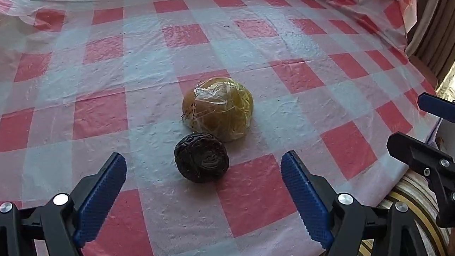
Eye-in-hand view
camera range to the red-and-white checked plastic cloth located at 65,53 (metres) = 0.26
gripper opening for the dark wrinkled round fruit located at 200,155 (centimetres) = 4
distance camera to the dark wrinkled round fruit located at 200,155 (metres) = 0.15
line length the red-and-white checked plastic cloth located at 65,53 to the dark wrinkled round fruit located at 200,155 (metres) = 0.25
